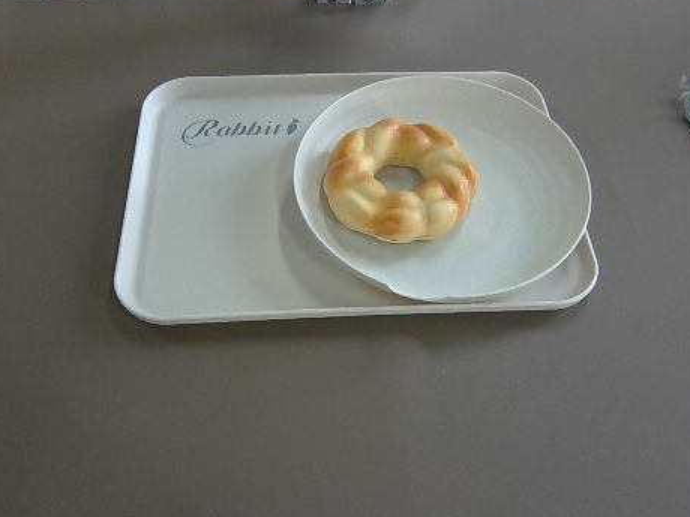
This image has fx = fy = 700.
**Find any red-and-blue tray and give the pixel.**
I don't see any red-and-blue tray in this image.

**Is distance camera to the point at <645, 483> smaller than 200 mm?**
nope

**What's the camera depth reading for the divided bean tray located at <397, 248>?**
This photo doesn't show any divided bean tray.

**Locate any tray and estimate the distance from the camera (millimetres).**
<203, 240>, 463 mm

**need distance the point at <620, 93> to the point at <153, 206>**
roughly 373 mm

